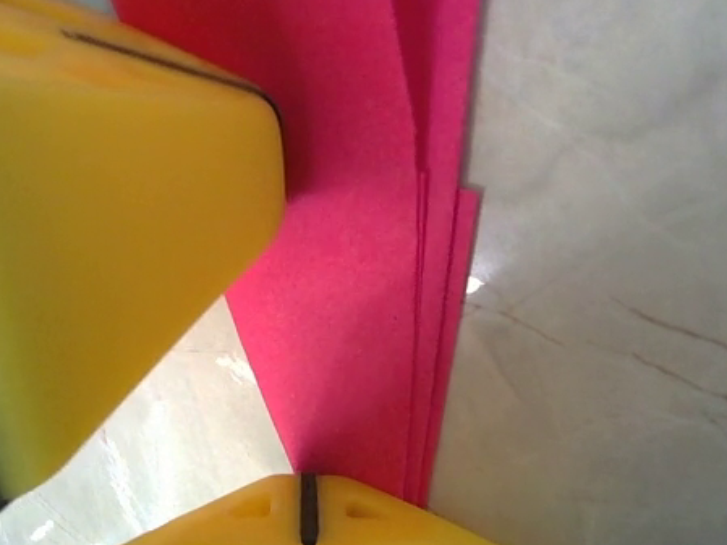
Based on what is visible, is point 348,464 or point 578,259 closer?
point 578,259

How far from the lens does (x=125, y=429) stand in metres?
0.124

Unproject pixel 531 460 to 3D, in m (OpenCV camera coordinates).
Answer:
(0.018, 0.021, 0.072)

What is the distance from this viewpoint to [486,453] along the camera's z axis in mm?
75

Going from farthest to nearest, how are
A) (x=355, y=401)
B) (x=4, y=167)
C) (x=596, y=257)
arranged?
1. (x=355, y=401)
2. (x=596, y=257)
3. (x=4, y=167)

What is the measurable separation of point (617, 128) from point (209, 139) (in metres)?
0.035

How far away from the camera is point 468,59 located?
0.060 metres

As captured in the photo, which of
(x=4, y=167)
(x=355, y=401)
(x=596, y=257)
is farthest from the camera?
(x=355, y=401)

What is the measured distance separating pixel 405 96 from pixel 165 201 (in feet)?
0.086

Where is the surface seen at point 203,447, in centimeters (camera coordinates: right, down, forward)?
(-2.8, 3.1, 10.9)

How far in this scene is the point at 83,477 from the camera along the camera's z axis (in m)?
0.143

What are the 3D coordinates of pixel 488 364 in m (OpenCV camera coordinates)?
(0.014, 0.010, 0.071)

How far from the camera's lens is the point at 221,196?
0.195ft

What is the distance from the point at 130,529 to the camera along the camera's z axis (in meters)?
0.137

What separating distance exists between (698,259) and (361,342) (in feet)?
0.121

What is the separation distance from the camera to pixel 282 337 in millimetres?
85

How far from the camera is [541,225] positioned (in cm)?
6.3

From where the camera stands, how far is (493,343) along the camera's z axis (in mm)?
70

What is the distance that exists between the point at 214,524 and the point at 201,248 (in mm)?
35

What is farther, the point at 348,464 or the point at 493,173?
the point at 348,464

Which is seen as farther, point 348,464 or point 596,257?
point 348,464

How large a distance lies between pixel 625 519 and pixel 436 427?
0.022 metres

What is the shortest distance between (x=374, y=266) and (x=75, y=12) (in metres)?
0.048
